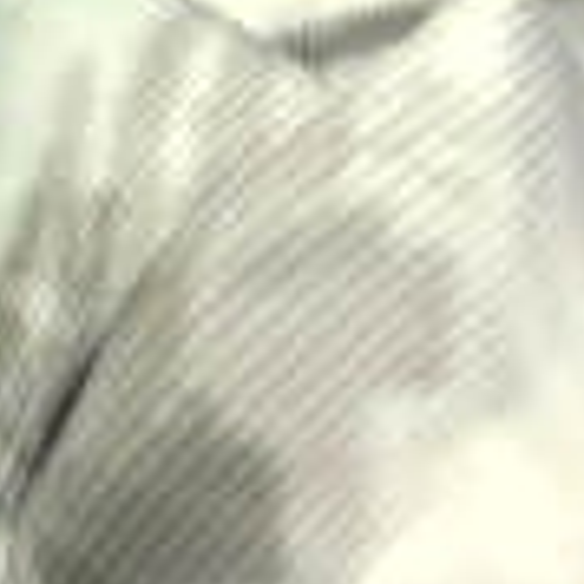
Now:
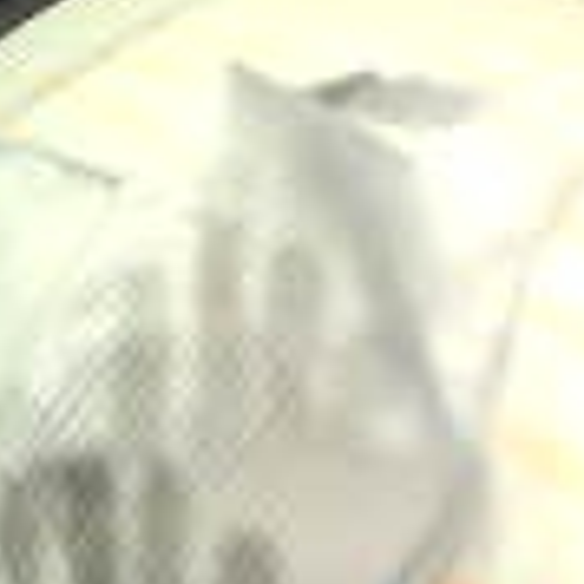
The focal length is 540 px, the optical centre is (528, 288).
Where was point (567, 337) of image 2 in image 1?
out of view
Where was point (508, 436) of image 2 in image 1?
out of view
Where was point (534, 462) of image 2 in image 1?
out of view
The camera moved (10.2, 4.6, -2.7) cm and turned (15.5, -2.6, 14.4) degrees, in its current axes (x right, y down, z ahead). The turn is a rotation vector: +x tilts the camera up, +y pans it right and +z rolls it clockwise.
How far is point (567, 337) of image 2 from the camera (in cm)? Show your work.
Match in image 1: out of view, so can't triangulate
Depth by eye ~ 25.2 cm
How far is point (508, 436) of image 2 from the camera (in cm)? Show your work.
Match in image 1: out of view, so can't triangulate
Depth by eye ~ 21.6 cm
